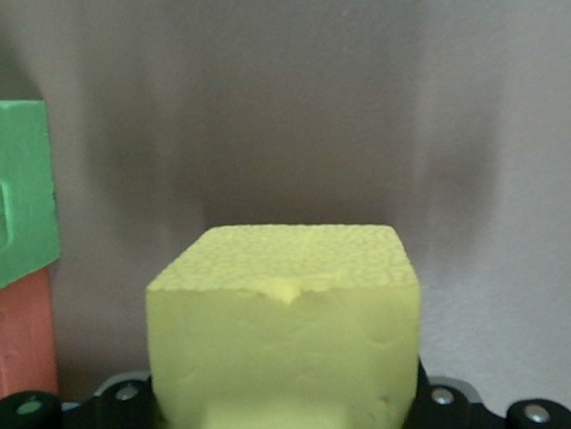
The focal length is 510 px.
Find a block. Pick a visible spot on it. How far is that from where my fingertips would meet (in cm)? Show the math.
Where the fingertips would meet: pixel (298, 364), depth: about 16.4 cm
Block: pixel (283, 325), depth: about 10.5 cm
Ahead = object depth - fingertip depth = 10.5 - 16.4 = -5.9 cm
Right of the fingertips: about 0.1 cm
Down from the fingertips: about -3.1 cm
Total distance = sqrt(ahead^2 + right^2 + down^2) = sqrt((-5.9)^2 + 0.1^2 + (-3.1)^2) = 6.7 cm
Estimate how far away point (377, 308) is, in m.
0.104
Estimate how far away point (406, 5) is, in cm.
16.7
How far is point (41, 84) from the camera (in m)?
0.183
